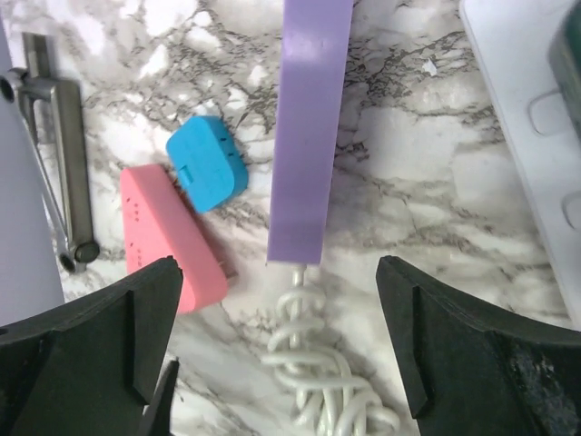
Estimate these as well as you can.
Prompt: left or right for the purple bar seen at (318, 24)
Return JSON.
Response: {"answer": "right"}

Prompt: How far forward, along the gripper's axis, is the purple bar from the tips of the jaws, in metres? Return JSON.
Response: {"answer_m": 0.088}

